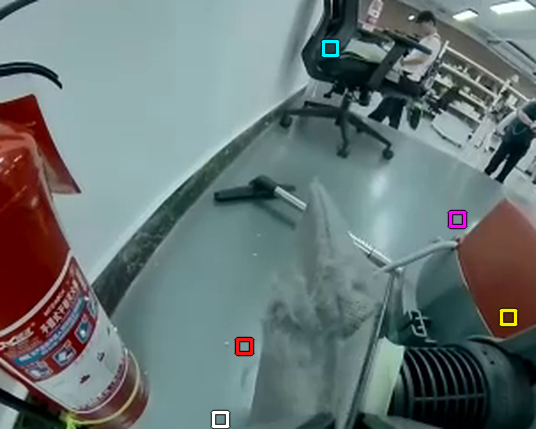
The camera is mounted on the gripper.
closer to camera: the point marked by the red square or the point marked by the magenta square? The point marked by the red square
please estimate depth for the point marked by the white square 35.1 cm
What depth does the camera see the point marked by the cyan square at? 119.5 cm
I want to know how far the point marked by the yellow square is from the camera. 11.4 cm
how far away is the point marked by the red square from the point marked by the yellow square 44.0 cm
